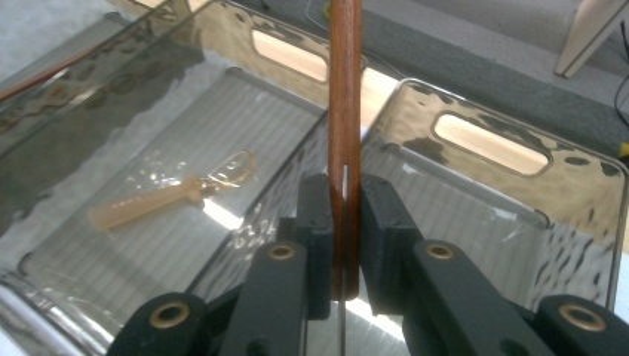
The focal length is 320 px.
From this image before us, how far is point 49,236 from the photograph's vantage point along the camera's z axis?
247 millimetres

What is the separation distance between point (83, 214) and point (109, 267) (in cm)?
5.4

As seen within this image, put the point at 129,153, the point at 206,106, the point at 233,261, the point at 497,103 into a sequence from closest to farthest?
the point at 233,261 → the point at 129,153 → the point at 206,106 → the point at 497,103

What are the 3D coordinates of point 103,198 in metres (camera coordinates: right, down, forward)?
(-0.174, 0.017, 0.265)

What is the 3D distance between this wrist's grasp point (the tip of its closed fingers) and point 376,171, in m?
0.178

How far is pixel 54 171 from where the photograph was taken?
229mm

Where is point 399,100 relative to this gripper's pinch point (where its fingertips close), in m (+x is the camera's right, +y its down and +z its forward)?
(0.058, -0.068, 0.140)

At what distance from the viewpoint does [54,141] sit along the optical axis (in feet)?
0.720

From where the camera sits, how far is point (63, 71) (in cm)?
23.4

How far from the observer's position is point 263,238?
8.81 inches

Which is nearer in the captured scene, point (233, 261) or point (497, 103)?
point (233, 261)

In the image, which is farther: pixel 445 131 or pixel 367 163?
pixel 367 163

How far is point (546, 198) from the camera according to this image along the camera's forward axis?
0.820 ft

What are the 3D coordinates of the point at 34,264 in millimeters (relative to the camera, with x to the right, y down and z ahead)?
(-206, 64, 237)

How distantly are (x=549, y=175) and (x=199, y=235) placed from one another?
0.874 ft

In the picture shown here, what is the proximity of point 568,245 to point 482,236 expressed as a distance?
5.5 cm

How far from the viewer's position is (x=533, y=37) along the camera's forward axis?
153.7 cm

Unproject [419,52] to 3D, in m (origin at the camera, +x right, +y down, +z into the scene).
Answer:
(0.474, -0.566, 1.450)

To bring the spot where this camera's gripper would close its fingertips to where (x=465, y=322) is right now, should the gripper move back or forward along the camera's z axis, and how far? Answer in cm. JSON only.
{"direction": "back", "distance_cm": 6.4}

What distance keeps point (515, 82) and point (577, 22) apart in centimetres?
51.8

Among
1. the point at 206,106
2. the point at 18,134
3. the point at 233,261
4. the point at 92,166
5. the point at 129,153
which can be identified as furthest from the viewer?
the point at 206,106

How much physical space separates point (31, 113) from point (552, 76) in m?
1.755

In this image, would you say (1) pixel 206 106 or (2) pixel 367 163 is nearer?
(2) pixel 367 163

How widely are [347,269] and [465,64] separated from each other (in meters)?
1.578

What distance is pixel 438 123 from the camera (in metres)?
0.256

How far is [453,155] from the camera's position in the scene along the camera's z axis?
271mm

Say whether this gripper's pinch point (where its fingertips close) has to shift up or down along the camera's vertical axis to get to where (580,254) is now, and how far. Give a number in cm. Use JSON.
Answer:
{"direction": "down", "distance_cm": 4.1}
